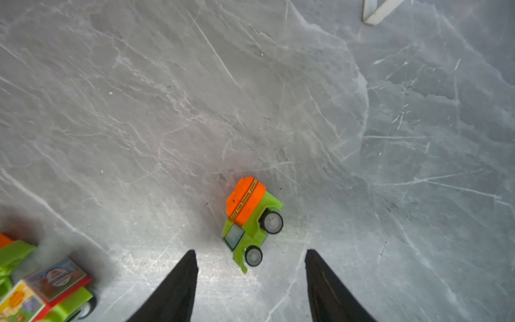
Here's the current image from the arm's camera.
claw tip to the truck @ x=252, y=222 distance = 1.0 in
